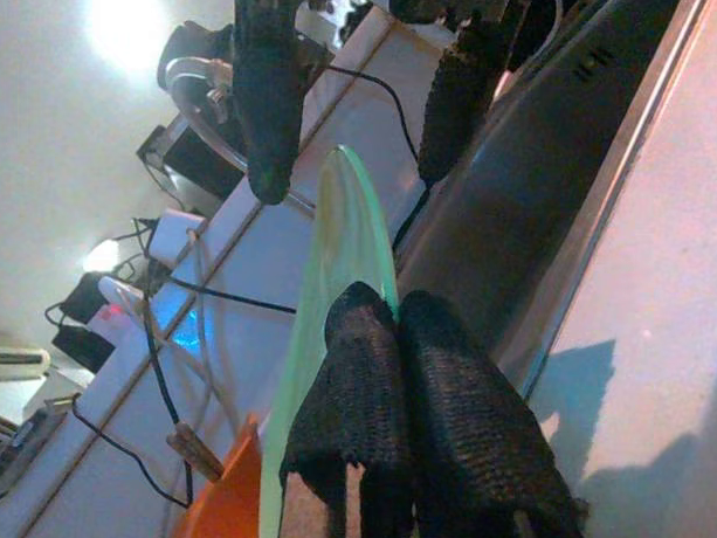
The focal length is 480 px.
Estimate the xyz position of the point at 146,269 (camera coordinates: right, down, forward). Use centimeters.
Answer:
(-27.6, 0.2, 61.4)

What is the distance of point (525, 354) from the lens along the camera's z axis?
0.20 meters

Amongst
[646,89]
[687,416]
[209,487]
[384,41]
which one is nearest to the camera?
[687,416]

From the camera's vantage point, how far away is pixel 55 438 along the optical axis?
1.786 feet

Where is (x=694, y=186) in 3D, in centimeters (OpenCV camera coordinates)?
(12.5, -3.1, 17.6)

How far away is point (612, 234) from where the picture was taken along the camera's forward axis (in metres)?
0.20

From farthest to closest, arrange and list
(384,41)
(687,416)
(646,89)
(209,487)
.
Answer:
1. (384,41)
2. (209,487)
3. (646,89)
4. (687,416)

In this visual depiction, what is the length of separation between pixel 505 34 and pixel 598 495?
0.15m

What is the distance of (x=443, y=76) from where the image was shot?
18.3cm

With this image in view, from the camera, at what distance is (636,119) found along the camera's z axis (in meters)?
0.24

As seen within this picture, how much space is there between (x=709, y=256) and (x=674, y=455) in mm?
65

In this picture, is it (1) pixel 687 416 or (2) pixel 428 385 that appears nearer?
(2) pixel 428 385

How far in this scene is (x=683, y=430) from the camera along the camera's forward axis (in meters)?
0.13

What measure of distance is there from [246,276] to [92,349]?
221mm

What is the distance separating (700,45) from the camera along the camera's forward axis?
0.23 m

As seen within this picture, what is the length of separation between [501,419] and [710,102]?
21.0cm

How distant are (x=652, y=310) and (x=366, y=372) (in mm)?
131

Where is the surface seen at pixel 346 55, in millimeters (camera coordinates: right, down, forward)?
(-18, -309, 688)

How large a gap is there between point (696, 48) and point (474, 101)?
0.14 m

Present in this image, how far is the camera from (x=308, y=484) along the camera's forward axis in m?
0.06

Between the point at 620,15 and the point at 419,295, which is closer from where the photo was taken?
the point at 419,295

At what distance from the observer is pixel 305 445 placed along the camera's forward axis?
61mm

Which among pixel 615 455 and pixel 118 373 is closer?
pixel 615 455
